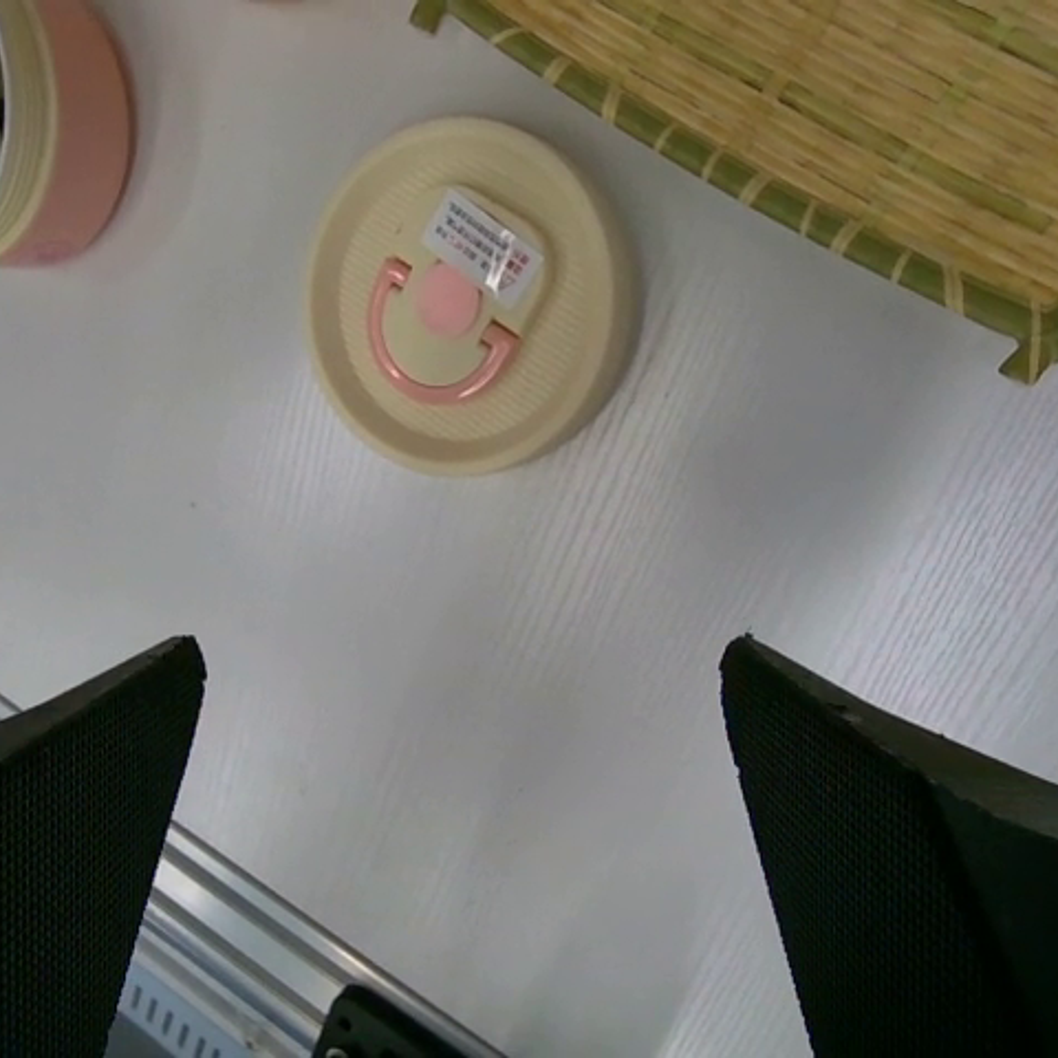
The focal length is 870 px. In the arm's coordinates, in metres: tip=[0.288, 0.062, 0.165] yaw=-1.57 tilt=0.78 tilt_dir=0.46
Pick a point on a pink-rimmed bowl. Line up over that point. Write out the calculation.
Pink-rimmed bowl: pixel (60, 124)
Spot straight below the gripper: (647, 519)
Offset right in the image ≈ -0.209 m
Offset up in the image ≈ 0.135 m
Image right, in the arm's axes = (cos(yaw), sin(yaw)) = (cos(-1.57), sin(-1.57)) = (0.001, -1.000)
Image up, in the arm's axes = (-sin(yaw), cos(yaw)) = (1.000, 0.001)
Move = offset right · image right + offset up · image up = -0.209 · (0.001, -1.000) + 0.135 · (1.000, 0.001) = (0.135, 0.209) m
Target = tip + move = (0.288, 0.062) + (0.135, 0.209) = (0.423, 0.271) m
Length of the move = √(0.135² + 0.209²) = 0.249 m
Lined up before the move (within 0.02 m)? 0.249 ≥ 0.02, so no
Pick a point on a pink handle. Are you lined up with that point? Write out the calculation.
Pink handle: pixel (501, 347)
Spot straight below the gripper: (647, 519)
Offset right in the image ≈ -0.045 m
Offset up in the image ≈ 0.056 m
Image right, in the arm's axes = (cos(yaw), sin(yaw)) = (cos(-1.57), sin(-1.57)) = (0.001, -1.000)
Image up, in the arm's axes = (-sin(yaw), cos(yaw)) = (1.000, 0.001)
Move = offset right · image right + offset up · image up = -0.045 · (0.001, -1.000) + 0.056 · (1.000, 0.001) = (0.056, 0.045) m
Target = tip + move = (0.288, 0.062) + (0.056, 0.045) = (0.344, 0.107) m
Length of the move = √(0.056² + 0.045²) = 0.072 m
Lined up (within 0.02 m)? 0.072 ≥ 0.02, so no
